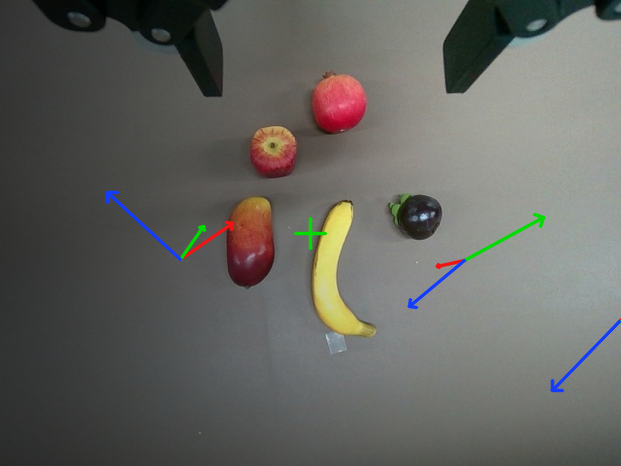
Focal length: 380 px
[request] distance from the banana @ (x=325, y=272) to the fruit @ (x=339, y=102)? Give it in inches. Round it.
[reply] 9
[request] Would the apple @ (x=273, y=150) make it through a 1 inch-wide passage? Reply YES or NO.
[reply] NO
